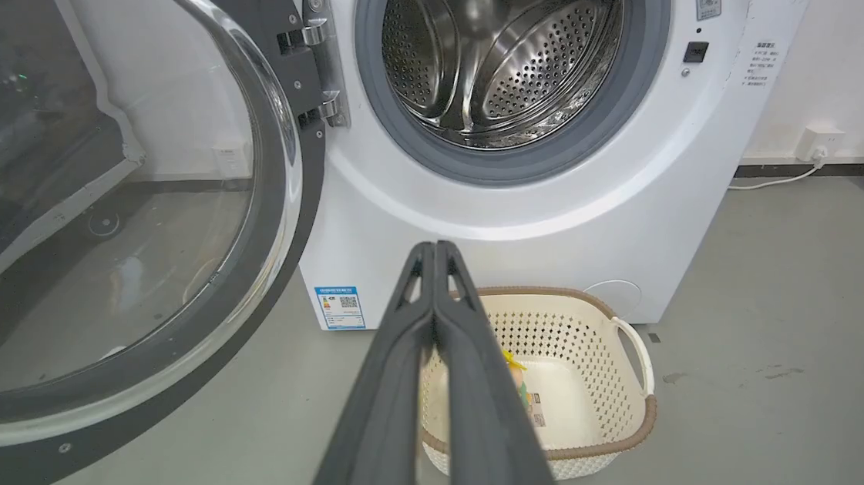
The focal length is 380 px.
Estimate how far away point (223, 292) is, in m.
0.335
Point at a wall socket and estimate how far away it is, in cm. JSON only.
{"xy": [822, 135], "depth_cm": 98.0}
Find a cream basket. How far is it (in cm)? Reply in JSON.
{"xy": [556, 326], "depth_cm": 60.9}
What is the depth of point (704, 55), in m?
0.406
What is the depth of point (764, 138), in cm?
102.5
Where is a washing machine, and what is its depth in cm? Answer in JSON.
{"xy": [305, 114], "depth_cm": 39.9}
